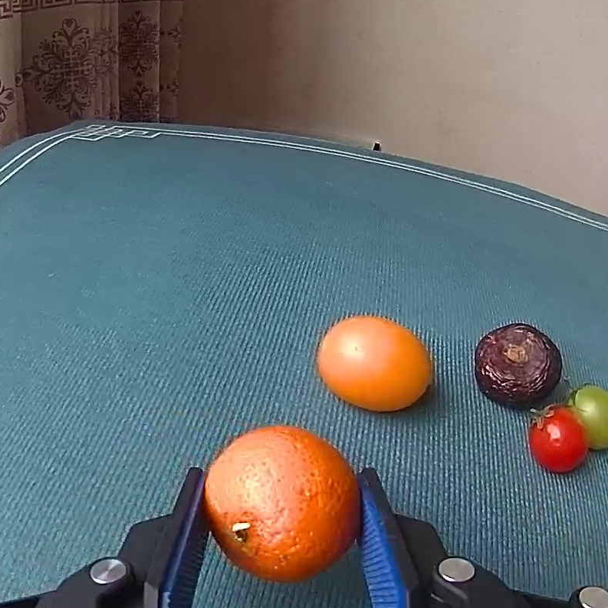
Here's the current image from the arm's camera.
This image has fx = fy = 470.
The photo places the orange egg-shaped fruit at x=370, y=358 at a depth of 17.0 cm.
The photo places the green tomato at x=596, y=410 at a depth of 17.2 cm.
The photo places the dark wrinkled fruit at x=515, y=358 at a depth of 19.2 cm.
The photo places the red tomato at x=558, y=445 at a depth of 16.4 cm.
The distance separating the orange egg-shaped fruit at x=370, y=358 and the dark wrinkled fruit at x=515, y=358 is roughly 7.5 cm.
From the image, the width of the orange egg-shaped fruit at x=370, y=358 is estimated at 4.4 cm.
